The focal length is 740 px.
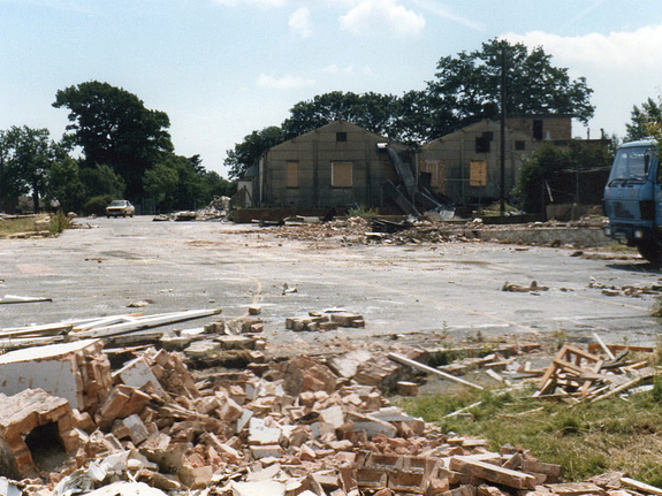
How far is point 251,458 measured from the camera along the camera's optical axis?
480 centimetres

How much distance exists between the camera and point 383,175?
5335 centimetres

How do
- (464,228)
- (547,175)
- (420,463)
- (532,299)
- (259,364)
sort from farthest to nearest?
(547,175) → (464,228) → (532,299) → (259,364) → (420,463)

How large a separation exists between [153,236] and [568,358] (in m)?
28.6

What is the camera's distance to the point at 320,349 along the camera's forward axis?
831cm

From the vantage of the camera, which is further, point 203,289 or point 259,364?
point 203,289

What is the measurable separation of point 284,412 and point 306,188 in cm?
4751

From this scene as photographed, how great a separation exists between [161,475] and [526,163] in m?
39.1

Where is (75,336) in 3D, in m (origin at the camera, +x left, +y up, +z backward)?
(2.94, -1.02, -8.55)

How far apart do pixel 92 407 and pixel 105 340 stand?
310cm

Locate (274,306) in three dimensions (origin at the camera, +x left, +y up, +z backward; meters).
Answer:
(0.89, -0.93, -11.75)

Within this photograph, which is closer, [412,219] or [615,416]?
[615,416]

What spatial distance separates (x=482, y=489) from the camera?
4123 mm

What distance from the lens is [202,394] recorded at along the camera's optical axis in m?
6.00

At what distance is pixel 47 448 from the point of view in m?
4.65

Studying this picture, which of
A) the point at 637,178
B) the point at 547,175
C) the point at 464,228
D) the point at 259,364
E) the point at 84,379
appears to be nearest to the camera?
the point at 84,379

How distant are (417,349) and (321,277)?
8622 millimetres

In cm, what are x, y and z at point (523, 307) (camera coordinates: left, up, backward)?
(-301, -94, -1159)

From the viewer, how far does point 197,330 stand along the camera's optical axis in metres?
9.22

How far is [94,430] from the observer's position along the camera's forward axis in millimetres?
4933

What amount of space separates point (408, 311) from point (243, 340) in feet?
12.4

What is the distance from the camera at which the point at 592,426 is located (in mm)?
5159

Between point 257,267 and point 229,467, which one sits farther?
point 257,267
